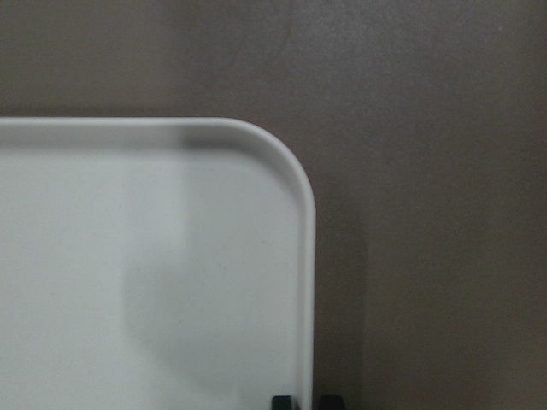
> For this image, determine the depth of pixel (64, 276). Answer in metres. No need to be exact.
0.15m
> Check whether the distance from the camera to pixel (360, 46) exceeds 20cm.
no
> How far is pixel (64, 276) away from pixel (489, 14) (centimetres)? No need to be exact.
18cm
